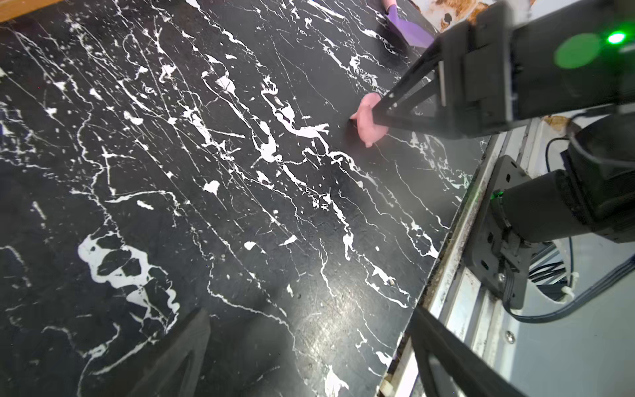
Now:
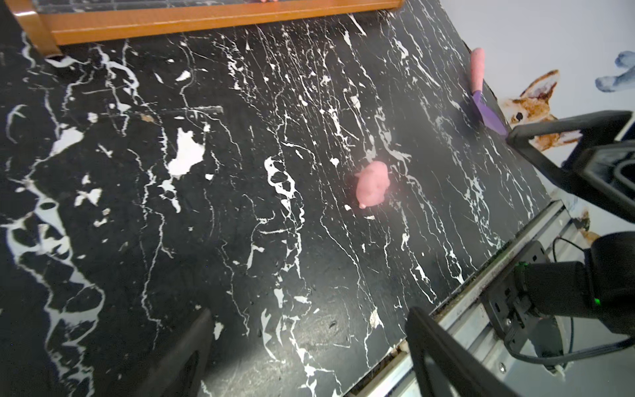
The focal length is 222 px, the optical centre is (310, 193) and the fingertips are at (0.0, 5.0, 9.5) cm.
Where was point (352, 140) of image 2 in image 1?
[234, 142]
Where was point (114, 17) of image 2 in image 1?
out of view
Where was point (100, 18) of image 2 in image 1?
out of view
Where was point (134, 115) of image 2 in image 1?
out of view
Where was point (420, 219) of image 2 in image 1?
[362, 204]
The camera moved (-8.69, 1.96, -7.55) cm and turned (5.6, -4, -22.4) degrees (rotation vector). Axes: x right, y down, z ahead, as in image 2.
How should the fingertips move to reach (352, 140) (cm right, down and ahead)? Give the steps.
In image 1: (234, 142)
Lens distortion: small
Corrected for the turn = (234, 142) rotated by (-5.6, 4, 22.4) degrees = (272, 144)
Disparity in x = 272 - 352 = -80 px
Pixels from centre = 272 - 310 = -38 px
Depth = (focal length * move right - pixels from centre * move ahead) / disparity = (222 * (-8.69) - (-38) * (-7.55)) / (-80) = (-1929.18 - 286.9) / (-80) = -2216.08 / (-80) = 27.7 cm
Right of the camera ≈ 5.3 cm
Down from the camera ≈ -6.2 cm
From the fingertips = (right, down, depth) - fingertips = (5.3, -6.2, 27.7) - (0.0, 5.0, 9.5) = (5.3, -11.2, 18.2) cm
Between the fingers? no
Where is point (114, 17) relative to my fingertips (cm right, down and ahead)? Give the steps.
In image 1: out of view, so can't triangulate
Estimated depth ≈ 17.5 cm
Right of the camera ≈ -15.5 cm
Down from the camera ≈ -13.1 cm
From the fingertips = (right, down, depth) - fingertips = (-15.5, -13.1, 17.5) - (0.0, 5.0, 9.5) = (-15.5, -18.1, 8.0) cm
Between the fingers? no
